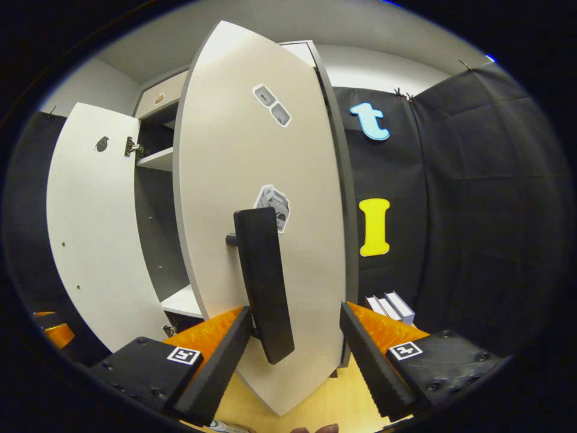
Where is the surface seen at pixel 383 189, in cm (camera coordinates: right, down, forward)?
(48.6, -16.2, 90.1)

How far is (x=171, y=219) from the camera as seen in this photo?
543 millimetres

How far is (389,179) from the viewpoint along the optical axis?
894 millimetres

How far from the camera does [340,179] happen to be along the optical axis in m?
0.303

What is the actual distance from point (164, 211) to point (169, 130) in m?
0.321

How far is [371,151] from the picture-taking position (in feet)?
2.923

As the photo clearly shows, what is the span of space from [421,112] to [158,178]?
1360 mm

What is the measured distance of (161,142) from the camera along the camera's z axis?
1.574 feet

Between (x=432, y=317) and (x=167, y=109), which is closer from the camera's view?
(x=167, y=109)

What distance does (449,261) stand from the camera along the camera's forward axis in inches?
27.37

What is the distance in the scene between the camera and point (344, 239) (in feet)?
1.013

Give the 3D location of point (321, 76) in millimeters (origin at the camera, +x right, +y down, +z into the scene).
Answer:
(66, -319, 287)

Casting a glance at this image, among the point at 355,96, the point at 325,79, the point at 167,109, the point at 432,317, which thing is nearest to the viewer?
the point at 325,79

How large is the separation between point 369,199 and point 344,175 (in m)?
0.693

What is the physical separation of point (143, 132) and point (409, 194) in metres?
1.178

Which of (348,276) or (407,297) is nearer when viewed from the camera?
(348,276)

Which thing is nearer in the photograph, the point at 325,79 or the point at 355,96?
the point at 325,79

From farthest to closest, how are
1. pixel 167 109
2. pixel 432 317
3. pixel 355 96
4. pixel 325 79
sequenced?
1. pixel 355 96
2. pixel 432 317
3. pixel 167 109
4. pixel 325 79

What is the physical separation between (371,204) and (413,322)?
2.988 feet

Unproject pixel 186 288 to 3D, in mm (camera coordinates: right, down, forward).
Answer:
(-341, 269, 538)

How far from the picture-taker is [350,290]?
1.025 feet

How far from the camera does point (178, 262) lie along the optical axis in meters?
0.549

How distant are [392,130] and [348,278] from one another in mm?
997
